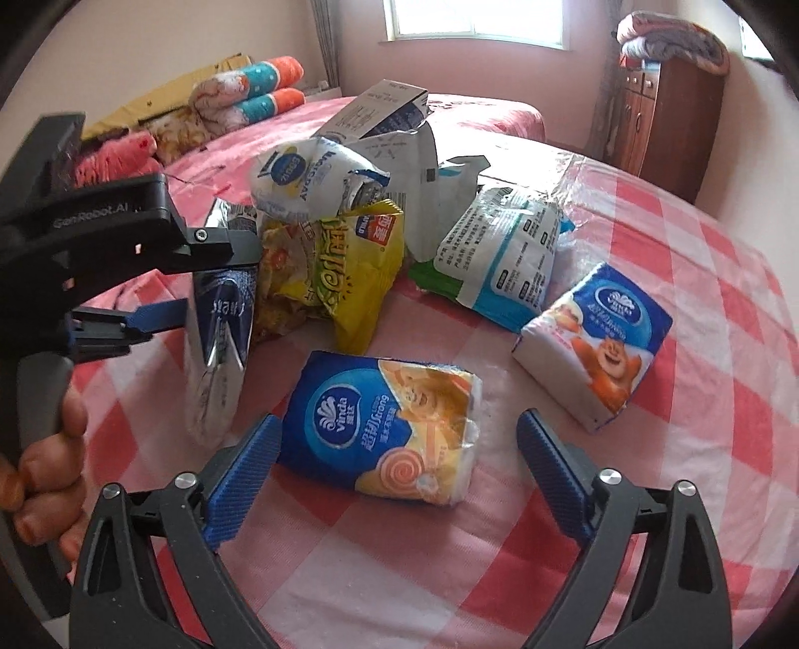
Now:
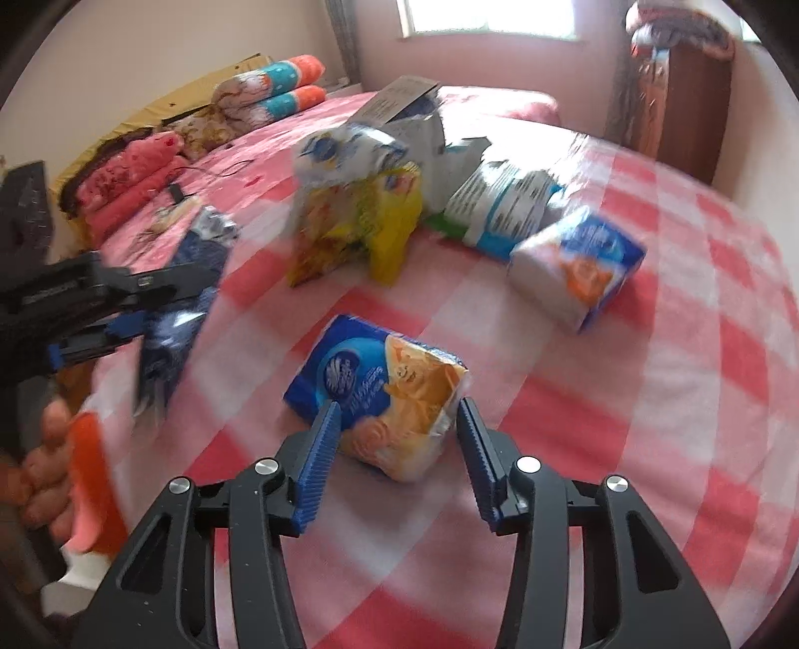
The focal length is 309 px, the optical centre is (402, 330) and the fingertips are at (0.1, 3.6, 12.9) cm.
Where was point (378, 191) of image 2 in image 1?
[347, 236]
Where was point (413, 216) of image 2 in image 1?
[393, 269]
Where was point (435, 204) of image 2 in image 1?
[422, 251]
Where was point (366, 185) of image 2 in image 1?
[333, 228]
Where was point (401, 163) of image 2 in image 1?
[379, 197]
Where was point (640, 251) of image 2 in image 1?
[668, 320]
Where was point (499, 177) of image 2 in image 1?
[503, 213]
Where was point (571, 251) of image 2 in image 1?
[595, 331]
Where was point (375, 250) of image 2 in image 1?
[340, 320]
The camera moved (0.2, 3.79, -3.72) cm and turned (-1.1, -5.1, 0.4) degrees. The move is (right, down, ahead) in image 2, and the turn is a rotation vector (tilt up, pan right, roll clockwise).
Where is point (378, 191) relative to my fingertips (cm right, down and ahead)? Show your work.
Match in image 1: (347, 236)
Lens distortion: too large to triangulate
Depth by eye ≈ 17.0 cm
Right of the camera ≈ -1.4 cm
Down from the camera ≈ -8.3 cm
Offset = (right, down, depth) - fingertips = (-1.4, -8.3, 17.0) - (0.1, 3.6, 12.9) = (-1.5, -11.9, 4.1) cm
If I closed now, would that point be between the fingertips? no
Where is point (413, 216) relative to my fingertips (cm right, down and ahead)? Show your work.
Match in image 1: (393, 269)
Lens distortion: too large to triangulate
Depth by eye ≈ 18.0 cm
Right of the camera ≈ 0.7 cm
Down from the camera ≈ -7.0 cm
Offset = (right, down, depth) - fingertips = (0.7, -7.0, 18.0) - (0.1, 3.6, 12.9) = (0.6, -10.6, 5.1) cm
If I closed now, would that point be between the fingertips? no
